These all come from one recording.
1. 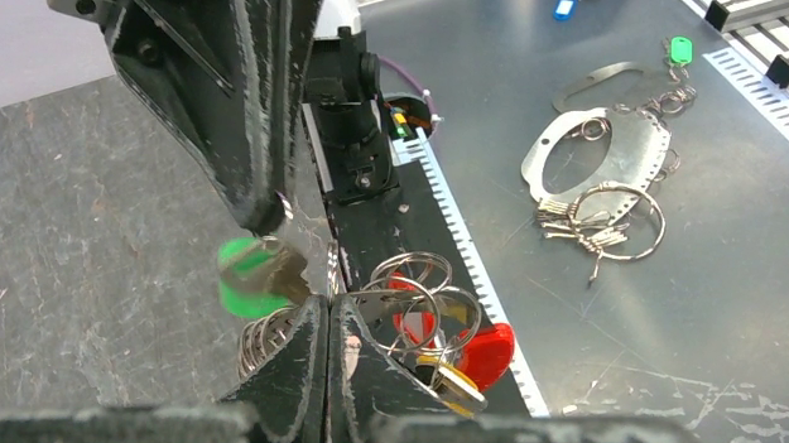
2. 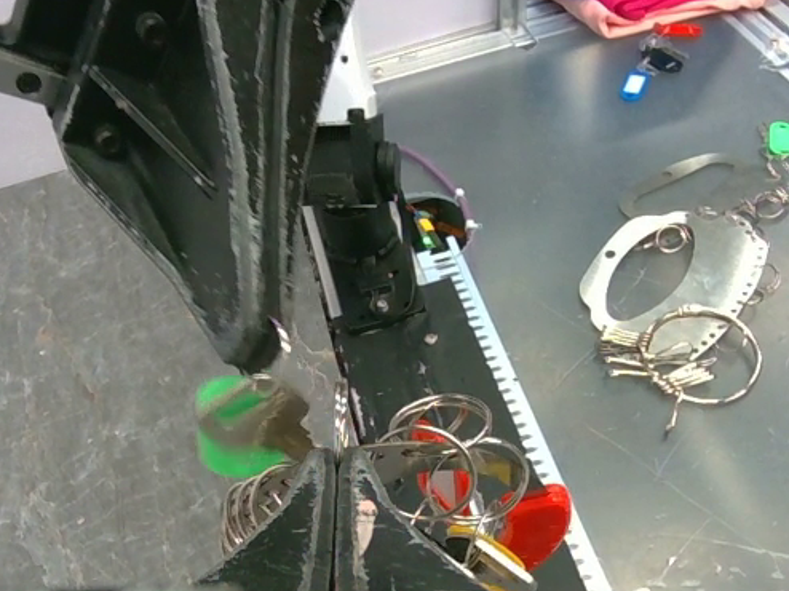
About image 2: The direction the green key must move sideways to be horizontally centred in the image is left.
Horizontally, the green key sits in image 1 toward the right.
